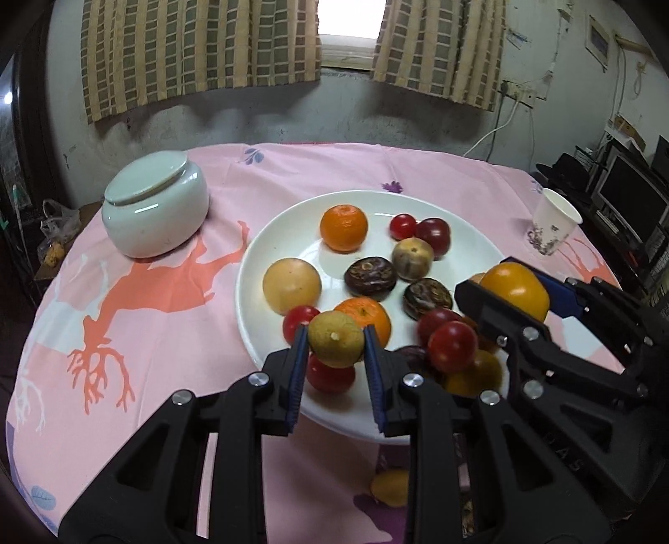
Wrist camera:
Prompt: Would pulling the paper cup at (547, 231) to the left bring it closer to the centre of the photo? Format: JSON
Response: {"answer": "yes"}

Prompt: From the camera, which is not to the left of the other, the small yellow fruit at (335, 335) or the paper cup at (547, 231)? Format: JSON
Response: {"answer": "the paper cup"}

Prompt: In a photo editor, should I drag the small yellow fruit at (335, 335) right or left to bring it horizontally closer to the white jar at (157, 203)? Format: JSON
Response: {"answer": "left"}

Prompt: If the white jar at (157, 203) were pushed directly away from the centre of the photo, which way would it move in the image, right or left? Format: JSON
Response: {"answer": "left"}

